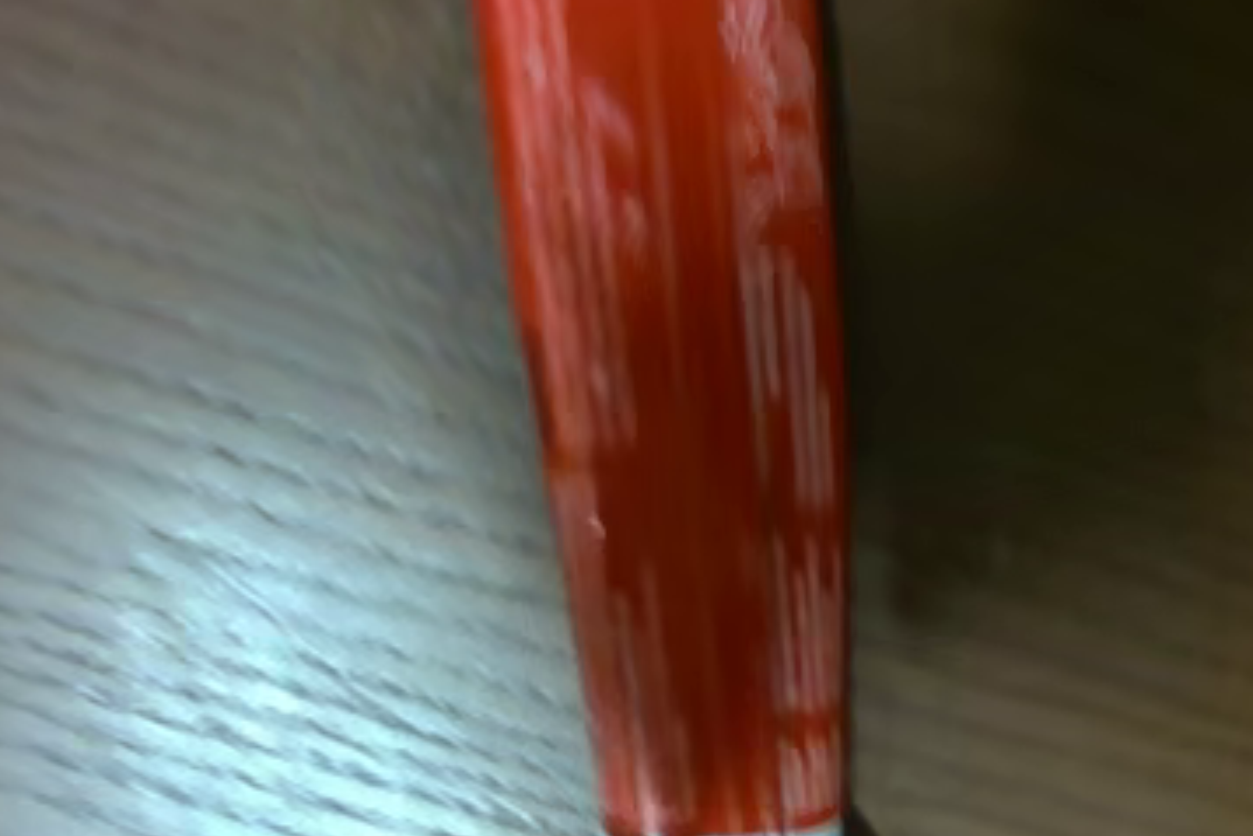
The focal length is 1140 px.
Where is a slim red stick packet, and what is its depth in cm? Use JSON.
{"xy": [649, 57], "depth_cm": 9.6}
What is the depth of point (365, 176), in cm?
10.6
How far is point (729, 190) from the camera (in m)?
0.100
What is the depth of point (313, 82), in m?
0.103
